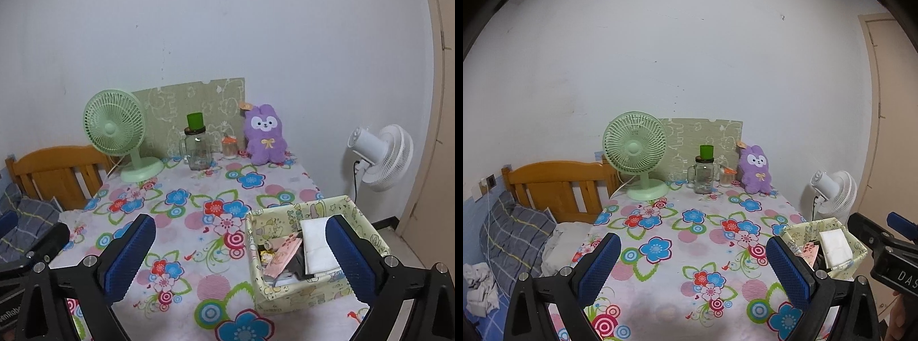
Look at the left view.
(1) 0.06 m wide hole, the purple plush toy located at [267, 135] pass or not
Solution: No.
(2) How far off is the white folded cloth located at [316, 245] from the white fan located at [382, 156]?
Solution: ~0.630 m.
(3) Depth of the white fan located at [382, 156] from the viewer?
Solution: ~0.682 m.
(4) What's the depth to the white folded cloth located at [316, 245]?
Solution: ~0.261 m.
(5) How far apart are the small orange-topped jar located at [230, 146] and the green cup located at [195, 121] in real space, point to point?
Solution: ~0.158 m.
